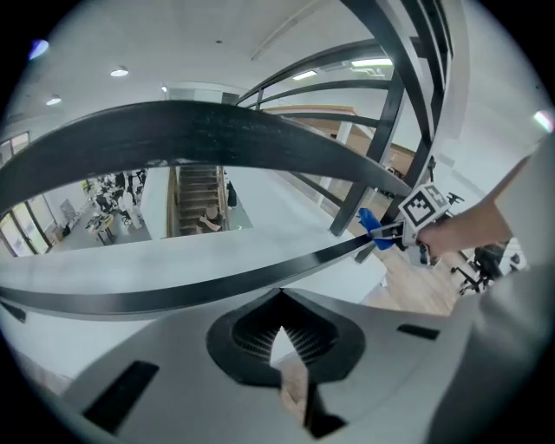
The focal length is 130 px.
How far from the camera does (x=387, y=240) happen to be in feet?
0.957

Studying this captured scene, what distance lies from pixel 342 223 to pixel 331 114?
0.518m

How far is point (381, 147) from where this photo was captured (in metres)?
0.360

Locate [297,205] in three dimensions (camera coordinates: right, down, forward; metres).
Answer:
(0.102, -0.105, 0.784)

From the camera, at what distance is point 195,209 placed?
341.8 cm

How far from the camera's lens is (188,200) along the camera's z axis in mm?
3383

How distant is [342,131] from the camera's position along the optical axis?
2.388 ft

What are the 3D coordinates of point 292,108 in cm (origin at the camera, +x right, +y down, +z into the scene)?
(11.5, -104.8, 98.1)

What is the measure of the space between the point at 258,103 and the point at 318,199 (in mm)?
1257

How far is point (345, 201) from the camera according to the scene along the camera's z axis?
52.3 cm

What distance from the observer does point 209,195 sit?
3.729 meters

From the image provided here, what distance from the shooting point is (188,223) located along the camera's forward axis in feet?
10.566

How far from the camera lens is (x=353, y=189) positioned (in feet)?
1.589

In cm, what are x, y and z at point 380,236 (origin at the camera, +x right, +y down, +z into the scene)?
(26.2, 3.7, 29.4)

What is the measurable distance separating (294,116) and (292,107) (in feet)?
1.485
